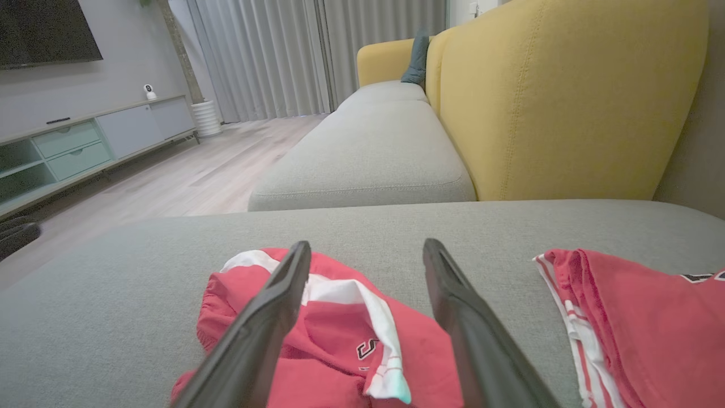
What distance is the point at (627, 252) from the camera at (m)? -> Its depth is about 0.296 m.
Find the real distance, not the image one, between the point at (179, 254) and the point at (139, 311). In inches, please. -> They're about 4.4 in apart.
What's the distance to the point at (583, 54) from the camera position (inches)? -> Around 15.9 in.
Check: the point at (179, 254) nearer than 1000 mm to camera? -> Yes
